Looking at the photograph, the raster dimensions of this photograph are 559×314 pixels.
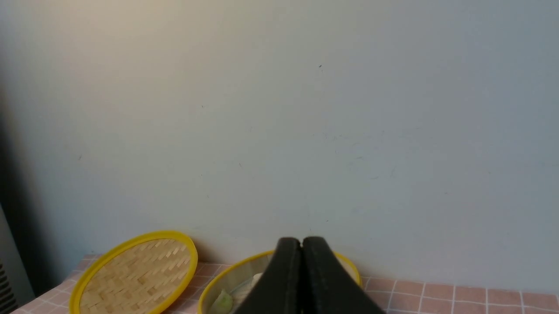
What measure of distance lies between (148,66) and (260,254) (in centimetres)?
43.6

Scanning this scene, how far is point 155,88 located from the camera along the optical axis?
807 millimetres

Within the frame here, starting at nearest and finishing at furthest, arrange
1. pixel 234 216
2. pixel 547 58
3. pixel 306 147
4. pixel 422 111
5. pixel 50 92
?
pixel 547 58 → pixel 422 111 → pixel 306 147 → pixel 234 216 → pixel 50 92

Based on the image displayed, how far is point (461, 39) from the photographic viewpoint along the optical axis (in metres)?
0.560

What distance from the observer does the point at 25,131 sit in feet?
3.386

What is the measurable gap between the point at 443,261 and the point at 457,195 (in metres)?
0.129

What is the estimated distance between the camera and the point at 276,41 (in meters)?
0.669

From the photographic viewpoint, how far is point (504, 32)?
537 millimetres

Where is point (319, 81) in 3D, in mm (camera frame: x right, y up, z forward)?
(53, 139, 663)

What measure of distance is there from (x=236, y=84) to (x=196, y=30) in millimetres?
120

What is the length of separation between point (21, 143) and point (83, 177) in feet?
0.735

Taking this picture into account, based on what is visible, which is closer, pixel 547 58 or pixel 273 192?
pixel 547 58

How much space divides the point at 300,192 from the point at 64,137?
0.624m

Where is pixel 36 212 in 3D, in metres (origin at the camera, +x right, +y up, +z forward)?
(-0.727, -0.139, 1.148)

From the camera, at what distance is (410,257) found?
0.709m

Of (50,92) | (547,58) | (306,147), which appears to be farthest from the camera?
(50,92)

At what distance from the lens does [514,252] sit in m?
0.633

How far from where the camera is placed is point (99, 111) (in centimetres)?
89.5

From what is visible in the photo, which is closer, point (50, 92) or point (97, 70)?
point (97, 70)

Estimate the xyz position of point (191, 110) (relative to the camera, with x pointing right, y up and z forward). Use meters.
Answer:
(-0.193, 0.106, 0.791)

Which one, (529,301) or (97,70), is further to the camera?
(97,70)

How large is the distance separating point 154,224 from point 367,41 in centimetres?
65.4

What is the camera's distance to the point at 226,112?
0.759 meters
